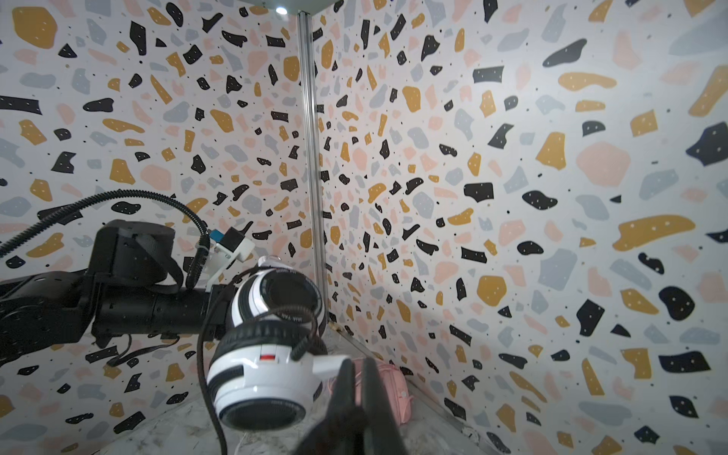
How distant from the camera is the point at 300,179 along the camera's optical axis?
0.85 metres

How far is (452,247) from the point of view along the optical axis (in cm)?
56.2

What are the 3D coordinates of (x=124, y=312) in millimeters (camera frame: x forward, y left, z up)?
(298, 273, -95)

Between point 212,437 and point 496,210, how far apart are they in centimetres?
76.5

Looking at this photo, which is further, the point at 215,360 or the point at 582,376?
the point at 582,376

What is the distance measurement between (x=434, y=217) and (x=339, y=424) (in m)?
0.55

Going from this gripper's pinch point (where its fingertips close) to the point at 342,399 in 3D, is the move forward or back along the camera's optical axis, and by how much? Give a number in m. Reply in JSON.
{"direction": "back", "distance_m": 0.022}

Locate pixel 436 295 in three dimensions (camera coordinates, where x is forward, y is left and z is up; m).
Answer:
(0.613, -0.188, -0.158)

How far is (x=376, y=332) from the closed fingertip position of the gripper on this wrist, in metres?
0.76

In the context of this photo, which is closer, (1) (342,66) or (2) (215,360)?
(2) (215,360)

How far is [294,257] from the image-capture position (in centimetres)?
88.4

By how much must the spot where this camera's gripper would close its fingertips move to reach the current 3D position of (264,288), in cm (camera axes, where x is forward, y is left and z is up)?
(14.8, 8.9, -0.6)

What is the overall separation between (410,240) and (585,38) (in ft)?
1.46

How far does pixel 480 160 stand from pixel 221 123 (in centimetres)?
64.6

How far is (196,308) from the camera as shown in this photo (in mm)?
333

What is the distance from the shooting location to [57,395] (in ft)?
1.81

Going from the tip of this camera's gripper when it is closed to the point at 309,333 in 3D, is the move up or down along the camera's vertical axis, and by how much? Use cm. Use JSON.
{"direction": "down", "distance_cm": 3.7}

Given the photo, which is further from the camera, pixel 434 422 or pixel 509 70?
pixel 434 422

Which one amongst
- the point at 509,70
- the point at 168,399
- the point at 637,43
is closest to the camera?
the point at 637,43

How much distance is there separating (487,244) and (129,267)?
560 millimetres

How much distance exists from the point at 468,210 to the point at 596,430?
0.40 metres

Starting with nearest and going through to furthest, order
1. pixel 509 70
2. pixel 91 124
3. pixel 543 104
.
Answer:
pixel 543 104 < pixel 509 70 < pixel 91 124

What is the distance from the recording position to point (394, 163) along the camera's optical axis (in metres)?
0.64

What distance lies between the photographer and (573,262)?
0.41m

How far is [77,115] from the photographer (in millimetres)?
517

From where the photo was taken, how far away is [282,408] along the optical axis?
196 millimetres

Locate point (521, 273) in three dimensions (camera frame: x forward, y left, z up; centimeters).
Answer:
(46.9, -29.9, -8.2)
